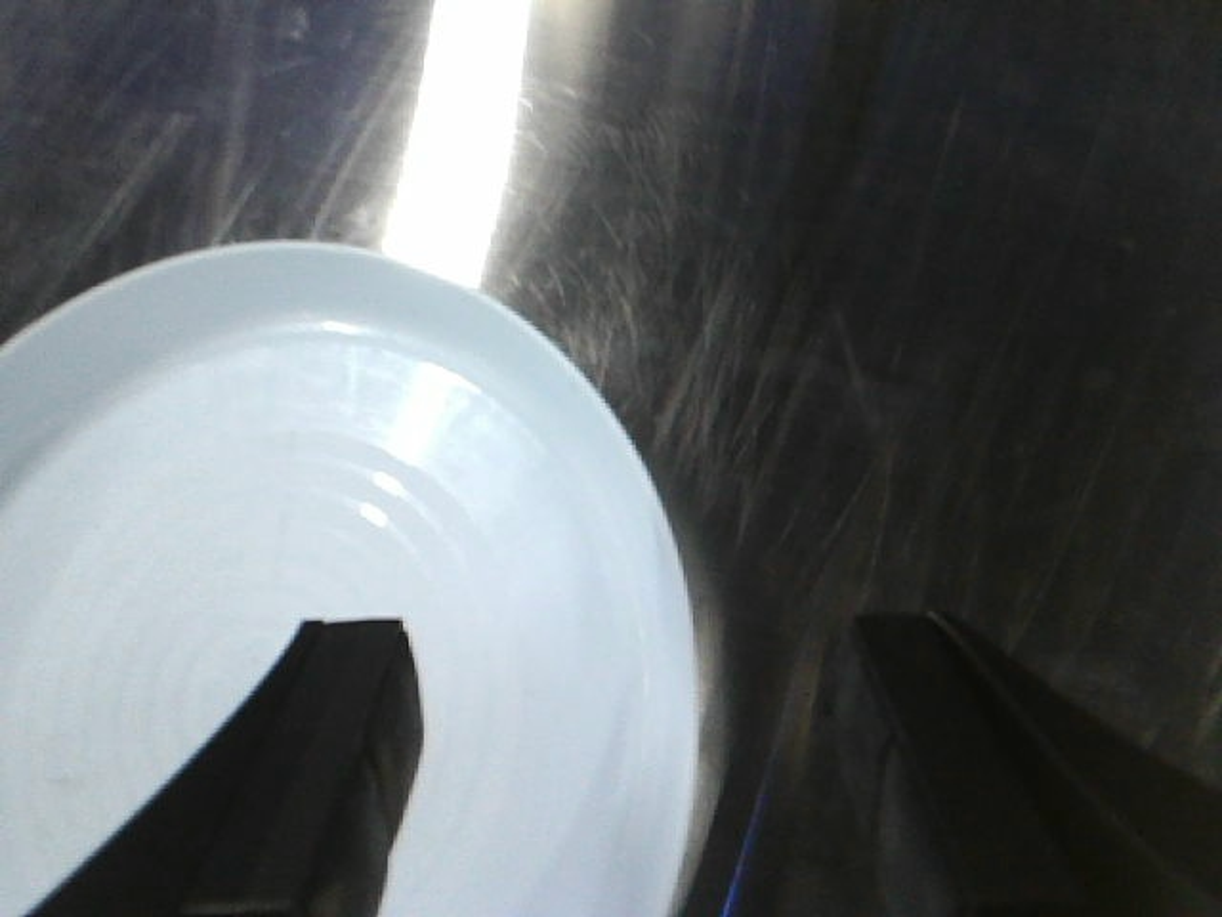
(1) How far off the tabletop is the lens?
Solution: ~7.5 in
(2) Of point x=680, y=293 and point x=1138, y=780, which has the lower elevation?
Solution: Point x=680, y=293
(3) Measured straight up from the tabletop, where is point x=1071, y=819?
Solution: ~4.1 in
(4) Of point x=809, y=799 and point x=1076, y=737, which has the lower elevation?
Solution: Point x=809, y=799
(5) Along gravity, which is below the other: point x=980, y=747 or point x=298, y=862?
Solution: Point x=980, y=747
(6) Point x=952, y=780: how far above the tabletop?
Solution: ~3.9 in
